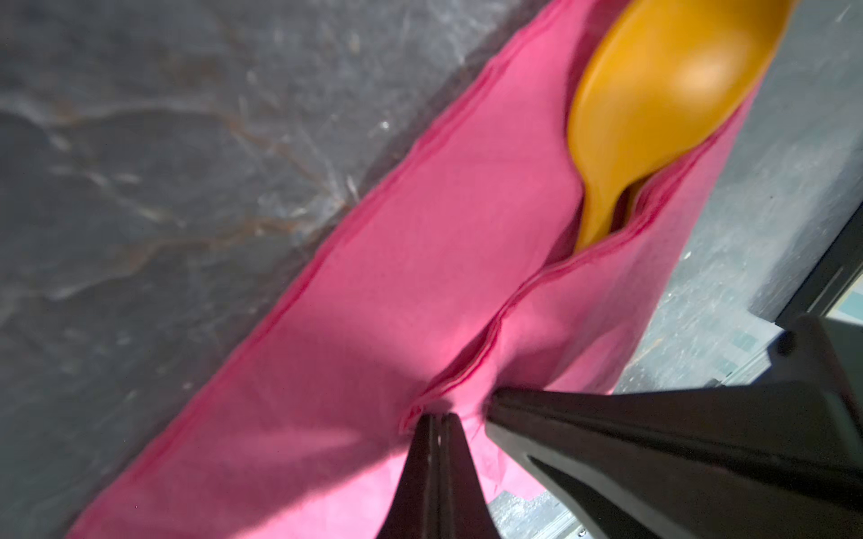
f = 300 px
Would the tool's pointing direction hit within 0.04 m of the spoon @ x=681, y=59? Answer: No
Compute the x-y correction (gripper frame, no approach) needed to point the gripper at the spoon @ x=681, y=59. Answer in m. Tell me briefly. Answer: Move 0.051 m to the right and 0.095 m up.
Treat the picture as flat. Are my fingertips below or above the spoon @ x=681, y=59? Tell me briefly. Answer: The fingertips appear below the spoon @ x=681, y=59 in the picture.
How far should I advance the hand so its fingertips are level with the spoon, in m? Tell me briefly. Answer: The spoon: 0.011 m.
